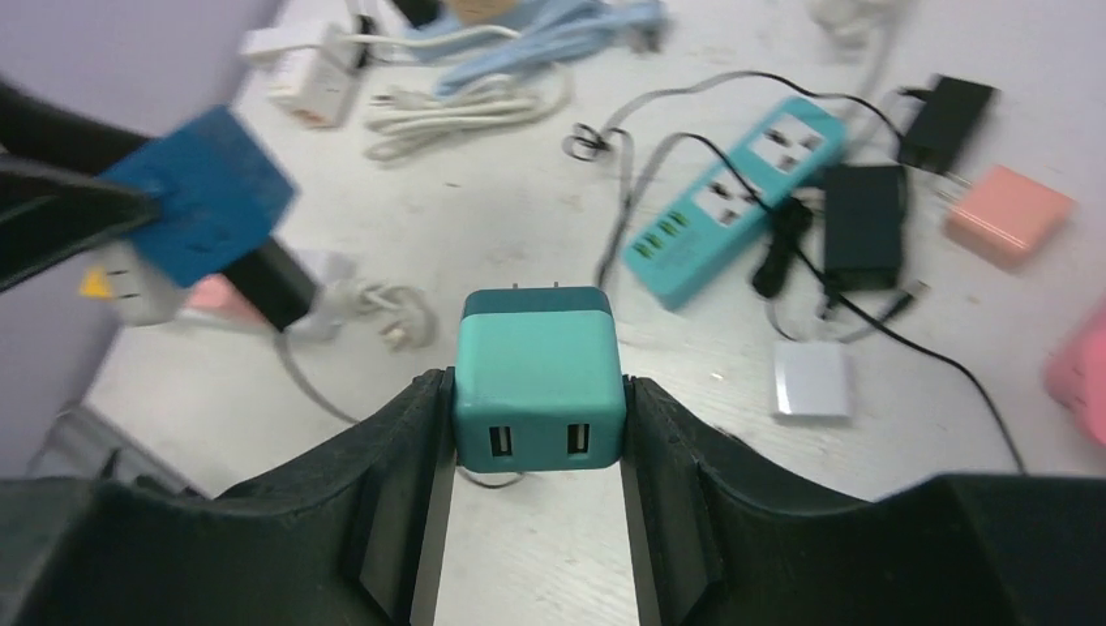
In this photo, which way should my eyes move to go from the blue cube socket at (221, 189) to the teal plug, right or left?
right
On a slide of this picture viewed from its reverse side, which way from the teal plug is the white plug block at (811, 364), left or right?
left
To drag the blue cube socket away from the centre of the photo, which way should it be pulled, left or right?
left
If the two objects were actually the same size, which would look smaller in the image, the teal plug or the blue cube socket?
the blue cube socket
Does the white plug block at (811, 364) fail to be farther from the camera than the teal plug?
no
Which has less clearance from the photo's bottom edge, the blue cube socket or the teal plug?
the teal plug
